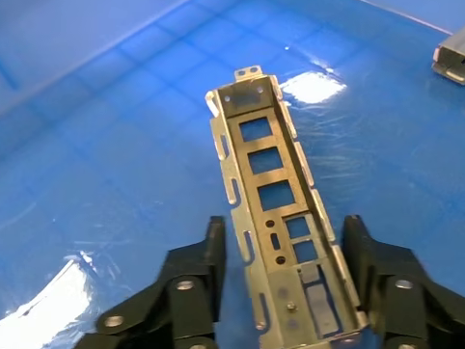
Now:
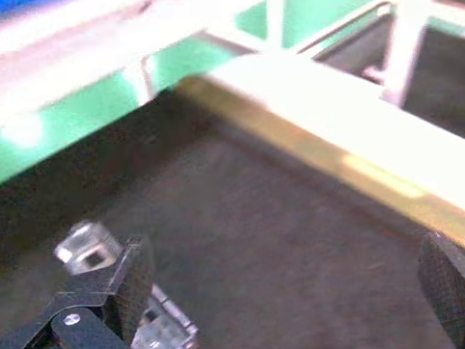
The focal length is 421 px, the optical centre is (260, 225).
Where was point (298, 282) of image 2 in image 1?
out of view
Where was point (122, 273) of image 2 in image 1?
on the gripper
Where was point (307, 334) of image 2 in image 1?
out of view
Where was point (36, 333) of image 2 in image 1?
on the gripper
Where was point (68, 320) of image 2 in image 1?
on the gripper
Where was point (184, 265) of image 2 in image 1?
out of view
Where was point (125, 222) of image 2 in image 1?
out of view
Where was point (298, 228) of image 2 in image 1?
out of view
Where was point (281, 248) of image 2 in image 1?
out of view
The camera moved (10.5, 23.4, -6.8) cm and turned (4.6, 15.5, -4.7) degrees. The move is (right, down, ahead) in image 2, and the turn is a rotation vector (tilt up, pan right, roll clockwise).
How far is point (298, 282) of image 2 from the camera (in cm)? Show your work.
In image 1: out of view, so can't triangulate
Depth by eye ≈ 32.8 cm
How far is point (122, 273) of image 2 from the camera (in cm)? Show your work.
In image 1: it moves with the camera, so can't triangulate
Depth by eye ≈ 13.0 cm
